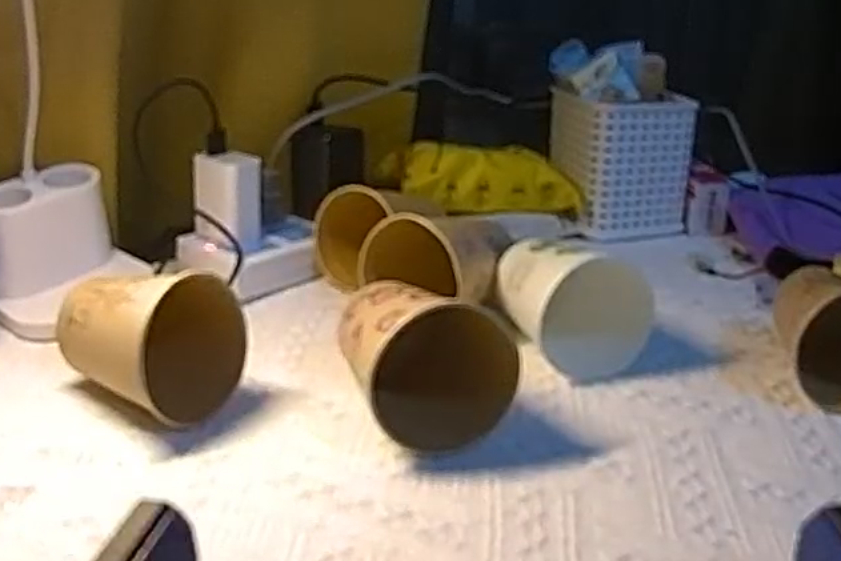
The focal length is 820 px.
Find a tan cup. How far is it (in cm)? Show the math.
Location: (431, 363)
Endpoints: (400, 444), (446, 297)
Size in pixels = √((446 - 400)² + (444 - 297)²) = 154 px
Real size ≈ 6.8 cm
Distance from the camera = focal length × real size / size in pixels = 820 × 6.8 / 154 = 36.2 cm
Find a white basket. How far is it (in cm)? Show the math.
Location: (624, 152)
Endpoints: (618, 238), (625, 102)
Size in pixels = √((625 - 618)² + (238 - 102)²) = 136 px
Real size ≈ 11.1 cm
Distance from the camera = focal length × real size / size in pixels = 820 × 11.1 / 136 = 66.9 cm
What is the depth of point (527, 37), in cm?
81.0
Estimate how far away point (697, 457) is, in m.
0.38
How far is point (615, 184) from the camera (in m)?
0.64
